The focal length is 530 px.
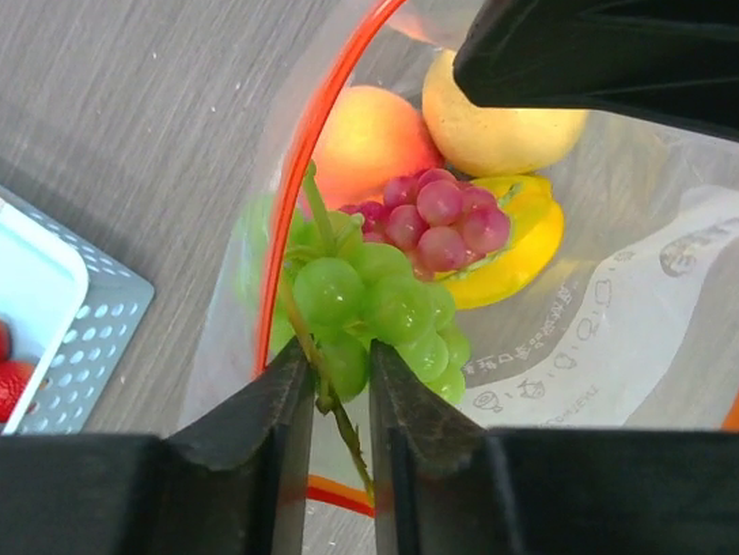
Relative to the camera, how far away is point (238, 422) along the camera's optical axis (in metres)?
0.085

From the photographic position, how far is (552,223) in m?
0.261

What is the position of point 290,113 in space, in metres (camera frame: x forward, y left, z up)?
(0.324, 0.049, 0.100)

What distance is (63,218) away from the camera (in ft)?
1.154

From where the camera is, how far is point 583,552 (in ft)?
0.111

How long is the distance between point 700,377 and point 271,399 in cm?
28.1

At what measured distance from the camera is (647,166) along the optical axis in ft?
0.997

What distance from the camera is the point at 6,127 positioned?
1.187 ft

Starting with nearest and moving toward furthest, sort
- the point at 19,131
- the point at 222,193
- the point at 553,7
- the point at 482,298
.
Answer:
the point at 553,7 < the point at 482,298 < the point at 222,193 < the point at 19,131

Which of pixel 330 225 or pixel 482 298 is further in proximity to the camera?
pixel 482 298

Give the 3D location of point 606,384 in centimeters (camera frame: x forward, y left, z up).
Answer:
(30.1, -13.2, -6.0)

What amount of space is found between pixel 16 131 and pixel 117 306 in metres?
0.167

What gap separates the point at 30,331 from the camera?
13.67 inches

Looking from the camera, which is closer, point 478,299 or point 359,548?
point 478,299

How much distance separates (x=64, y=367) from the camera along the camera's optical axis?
10.94 inches

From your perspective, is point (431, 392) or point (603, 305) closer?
point (431, 392)

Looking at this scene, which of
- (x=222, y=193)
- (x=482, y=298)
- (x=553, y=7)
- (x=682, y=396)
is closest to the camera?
(x=553, y=7)

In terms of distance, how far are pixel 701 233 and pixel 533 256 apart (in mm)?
112

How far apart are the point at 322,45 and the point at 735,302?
278 millimetres

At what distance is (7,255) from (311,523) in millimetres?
273

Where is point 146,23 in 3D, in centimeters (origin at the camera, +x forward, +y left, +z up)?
(35.1, 15.0, 17.0)

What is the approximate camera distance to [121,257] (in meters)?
0.344

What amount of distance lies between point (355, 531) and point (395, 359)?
0.232 metres
